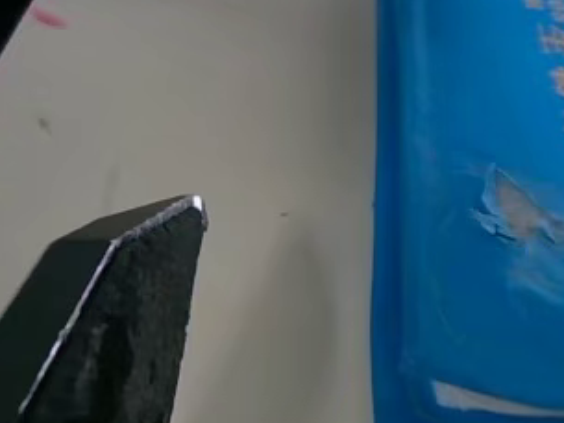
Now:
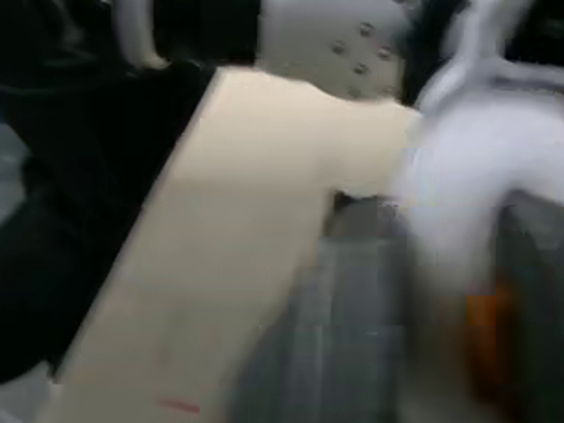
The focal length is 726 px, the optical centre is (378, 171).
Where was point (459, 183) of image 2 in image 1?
out of view
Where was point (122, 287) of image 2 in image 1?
out of view
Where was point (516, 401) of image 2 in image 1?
on the gripper
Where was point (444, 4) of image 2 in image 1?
out of view
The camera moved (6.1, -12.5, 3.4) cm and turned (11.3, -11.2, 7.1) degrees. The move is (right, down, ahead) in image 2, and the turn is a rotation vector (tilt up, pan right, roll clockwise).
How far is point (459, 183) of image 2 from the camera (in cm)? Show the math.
Same point in image 1: out of view, so can't triangulate
Depth ≈ 10.3 cm
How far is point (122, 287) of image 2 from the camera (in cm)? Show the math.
Same point in image 1: out of view, so can't triangulate
Depth ≈ 27.3 cm
